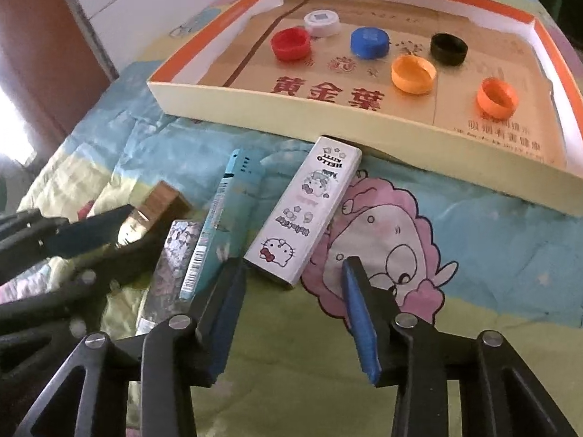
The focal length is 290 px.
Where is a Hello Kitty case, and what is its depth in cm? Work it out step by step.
Position in the image: (296, 223)
Edge pixels: (282, 195), (330, 221)
Apparent size = √((330 − 282)² + (221 − 195)²) = 55 px
True size ≈ 2.5 cm
Distance from the camera = focal length × true size / apparent size = 290 × 2.5 / 55 = 13.2 cm
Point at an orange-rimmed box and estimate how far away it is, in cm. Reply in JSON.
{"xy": [223, 77], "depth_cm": 21.4}
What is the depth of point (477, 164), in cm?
12.3
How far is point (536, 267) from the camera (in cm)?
10.7
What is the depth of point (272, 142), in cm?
17.1
